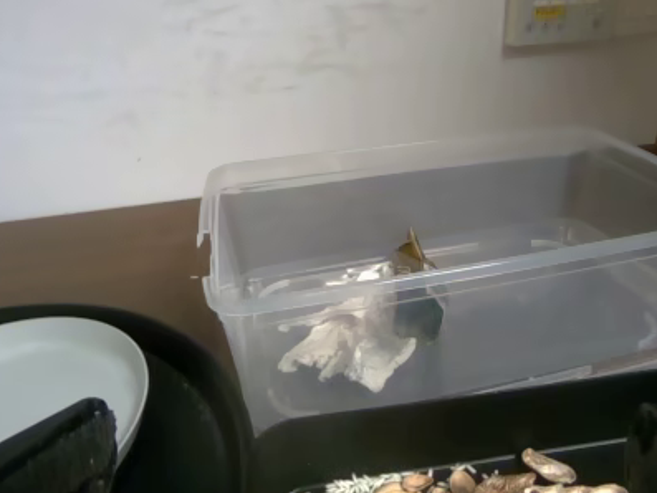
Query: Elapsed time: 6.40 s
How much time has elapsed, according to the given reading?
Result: 6.40 s
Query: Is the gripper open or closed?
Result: The gripper looks open, with its dark fingers far apart.
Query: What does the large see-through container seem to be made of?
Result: Clear plastic
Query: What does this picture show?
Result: A clear bin with a crumpled white item and a small dark and gold-coloured object inside sits near a wall, with a pale round dish on a black surface and a black tray of small brown and white pieces in front.
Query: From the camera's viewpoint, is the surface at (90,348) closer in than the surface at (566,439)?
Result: No.
